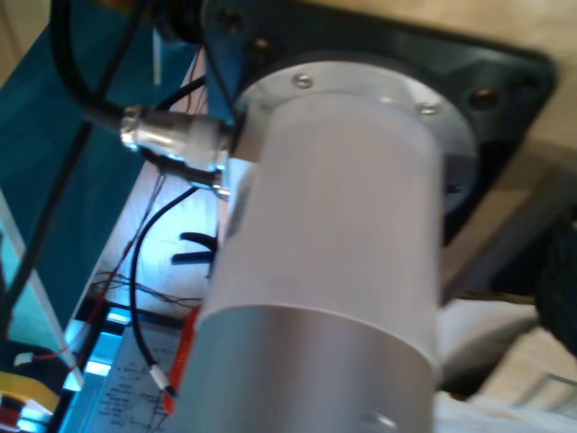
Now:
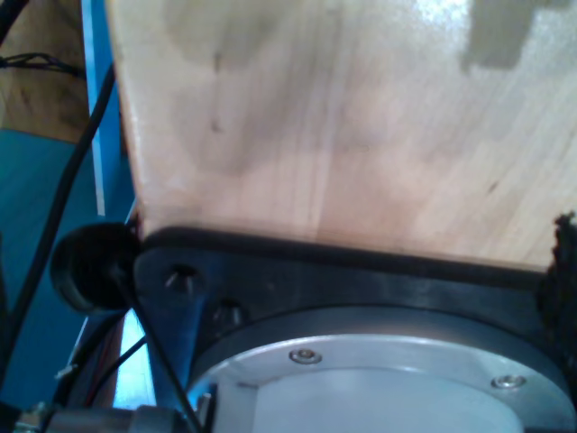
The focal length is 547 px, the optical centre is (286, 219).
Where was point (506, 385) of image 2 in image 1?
[427, 112]
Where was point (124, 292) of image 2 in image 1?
[195, 33]
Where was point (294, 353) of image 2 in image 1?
[297, 78]
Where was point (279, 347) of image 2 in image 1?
[285, 71]
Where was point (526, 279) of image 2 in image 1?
[441, 34]
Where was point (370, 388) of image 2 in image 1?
[337, 96]
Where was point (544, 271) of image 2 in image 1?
[453, 31]
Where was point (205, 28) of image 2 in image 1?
out of view
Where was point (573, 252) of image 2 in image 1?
moved
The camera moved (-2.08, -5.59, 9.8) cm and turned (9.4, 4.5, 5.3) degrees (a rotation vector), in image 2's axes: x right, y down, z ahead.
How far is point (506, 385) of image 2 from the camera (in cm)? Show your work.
Match in image 1: (427, 112)
Lens distortion: small
With the camera's turn undone = (427, 112) rotated by (-9.4, -4.5, -5.3) degrees = (374, 194)
Shift in y = 194 - 385 = -191 px
Pixels from centre = 194 - 219 = -25 px
Depth = (focal length · move down - pixels from centre · move ahead) / shift = (547 · (-5.59) - (-25) · 9.8) / (-191) = (-3057.73 - (-245)) / (-191) = -2812.73 / (-191) = 14.7 cm
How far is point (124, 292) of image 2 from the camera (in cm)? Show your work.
Match in image 1: (195, 33)
Lens distortion: small
With the camera's turn undone = (195, 33) rotated by (-9.4, -4.5, -5.3) degrees = (142, 137)
Shift in y = 137 - 292 = -155 px
Pixels from centre = 137 - 219 = -82 px
Depth = (focal length · move down - pixels from centre · move ahead) / shift = (547 · (-5.59) - (-82) · 9.8) / (-155) = (-3057.73 - (-803.6)) / (-155) = -2254.13 / (-155) = 14.5 cm
